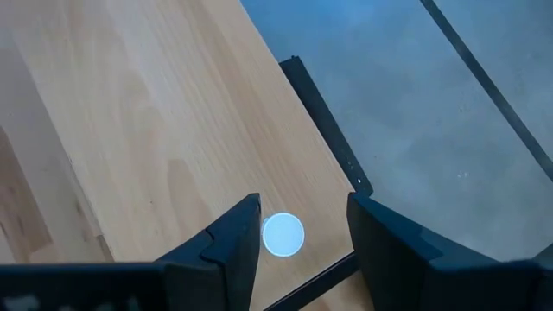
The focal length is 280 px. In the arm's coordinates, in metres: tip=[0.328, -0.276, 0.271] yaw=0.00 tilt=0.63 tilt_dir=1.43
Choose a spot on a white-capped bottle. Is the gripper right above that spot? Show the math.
White-capped bottle: at (282, 233)
Where the gripper would land: (288, 213)
Offset right in the image ≈ -0.004 m
Offset up in the image ≈ -0.013 m
Image right, in the arm's axes = (cos(yaw), sin(yaw)) = (cos(0.00), sin(0.00)) = (1.000, 0.000)
Image up, in the arm's axes = (-sin(yaw), cos(yaw)) = (0.000, 1.000)
Move = offset right × image right + offset up × image up = -0.004 × (1.000, 0.000) + (-0.013) × (0.000, 1.000) = (-0.004, -0.013) m
Target = tip + move = (0.328, -0.276) + (-0.004, -0.013) = (0.324, -0.289) m
Length of the move = √((-0.004)² + (-0.013)²) = 0.014 m
Lined up (within 0.02 m)? 0.014 < 0.02, so yes
